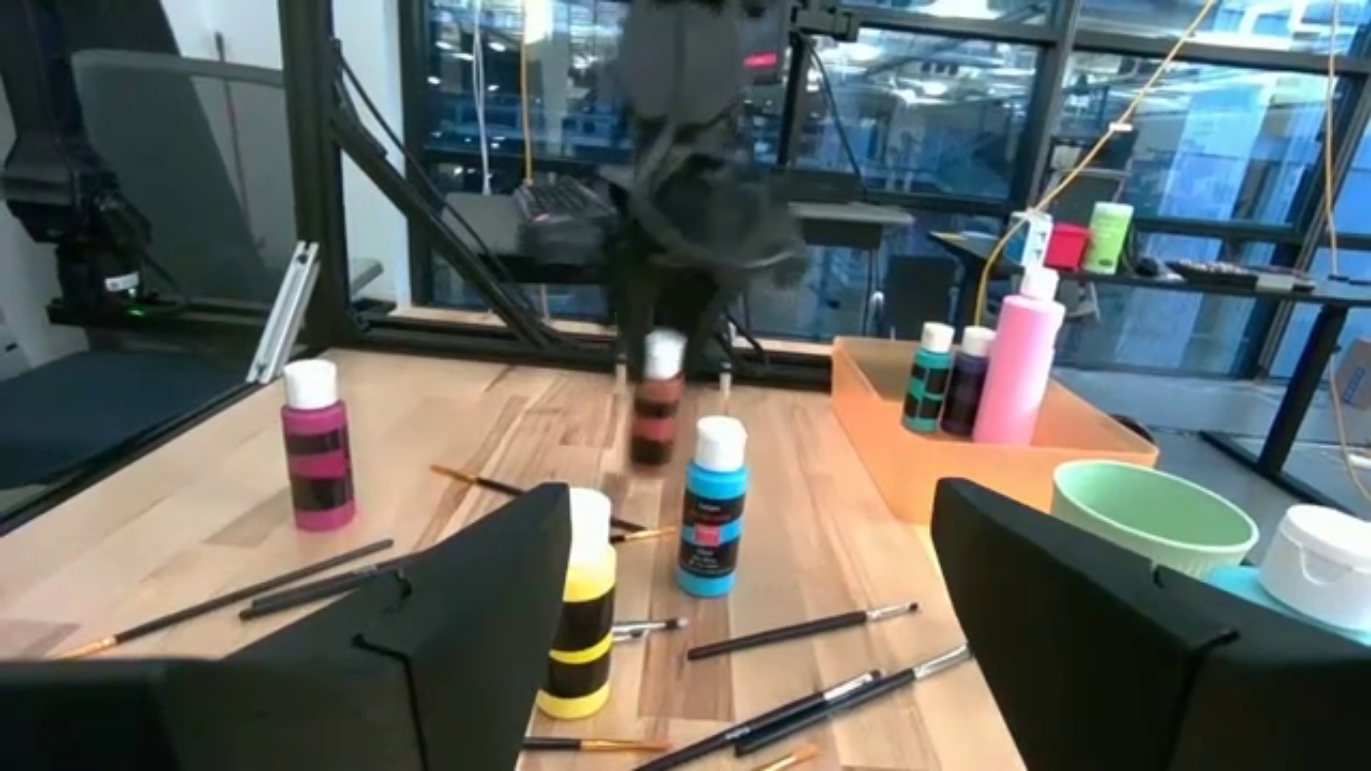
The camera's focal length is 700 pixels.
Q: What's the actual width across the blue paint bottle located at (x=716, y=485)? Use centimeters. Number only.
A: 3.1
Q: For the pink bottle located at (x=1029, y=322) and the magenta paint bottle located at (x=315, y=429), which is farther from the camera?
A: pink bottle
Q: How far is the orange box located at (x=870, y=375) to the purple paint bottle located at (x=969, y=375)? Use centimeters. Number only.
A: 10.6
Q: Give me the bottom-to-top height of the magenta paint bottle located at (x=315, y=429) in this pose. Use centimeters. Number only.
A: 9.7
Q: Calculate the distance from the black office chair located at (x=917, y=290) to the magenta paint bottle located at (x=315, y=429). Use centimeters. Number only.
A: 312.7
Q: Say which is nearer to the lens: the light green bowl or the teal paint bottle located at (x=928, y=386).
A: light green bowl
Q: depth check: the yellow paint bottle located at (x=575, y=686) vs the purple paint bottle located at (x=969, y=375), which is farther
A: purple paint bottle
